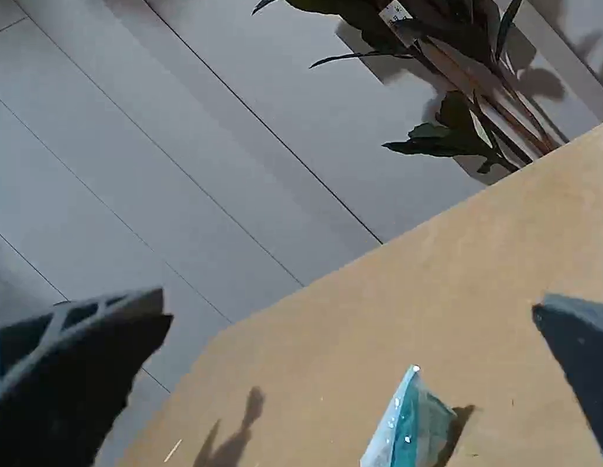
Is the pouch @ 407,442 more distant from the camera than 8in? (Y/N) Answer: Y
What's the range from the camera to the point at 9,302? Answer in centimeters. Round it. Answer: approx. 219cm
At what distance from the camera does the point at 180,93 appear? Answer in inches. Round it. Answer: approx. 96in
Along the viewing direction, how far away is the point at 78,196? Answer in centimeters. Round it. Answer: approx. 245cm
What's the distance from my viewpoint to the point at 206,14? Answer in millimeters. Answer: approx. 2323mm
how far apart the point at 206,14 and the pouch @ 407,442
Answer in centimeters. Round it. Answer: approx. 223cm
